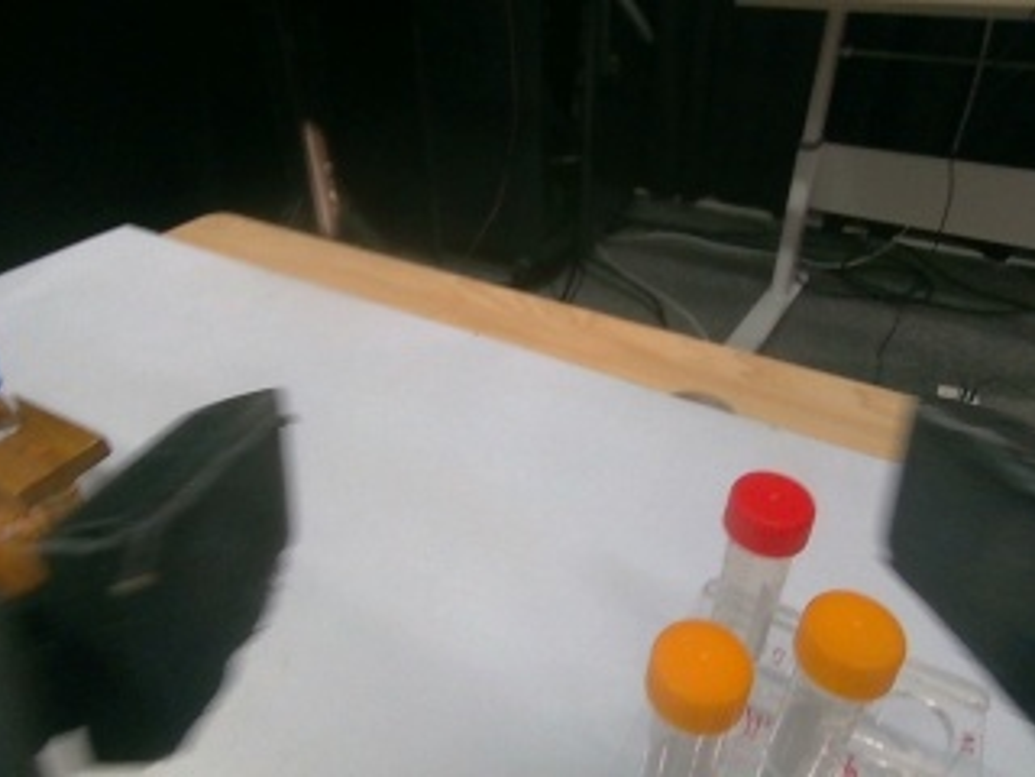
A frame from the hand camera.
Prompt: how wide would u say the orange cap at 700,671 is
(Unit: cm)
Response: Just about 2.1 cm.

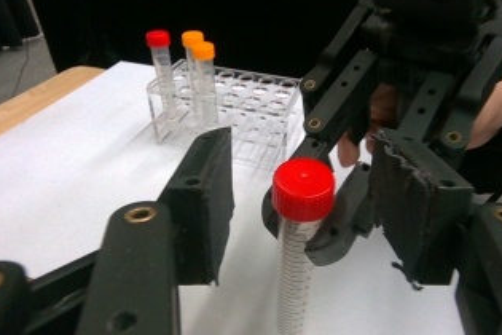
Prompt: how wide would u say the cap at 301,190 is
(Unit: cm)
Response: Just about 2.0 cm.

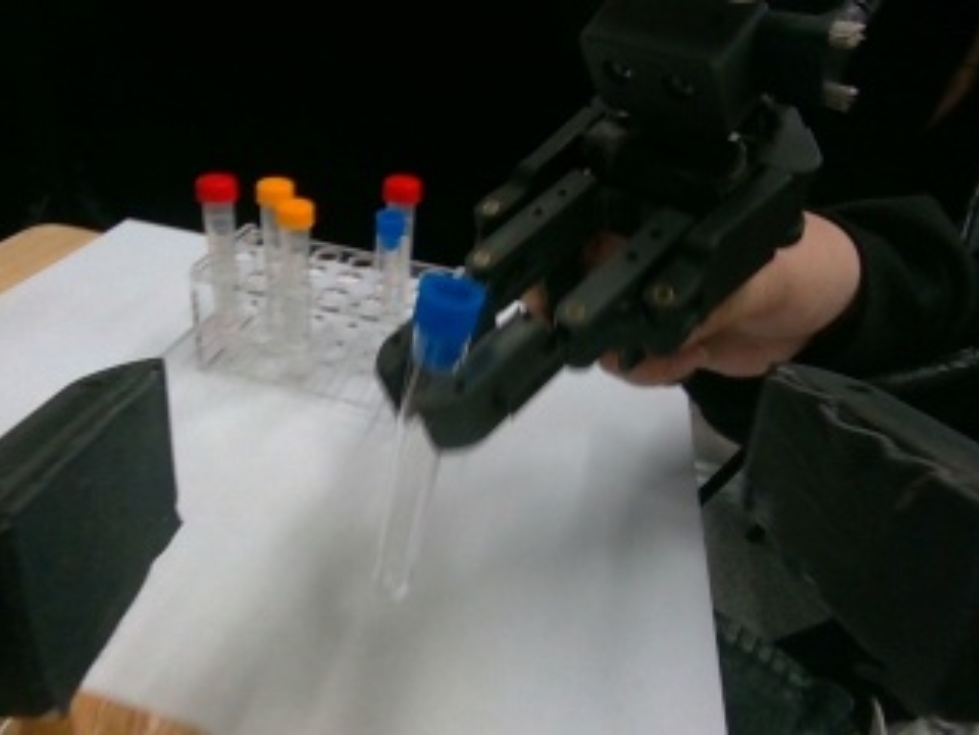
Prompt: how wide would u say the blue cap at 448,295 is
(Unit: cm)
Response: Just about 1.5 cm.

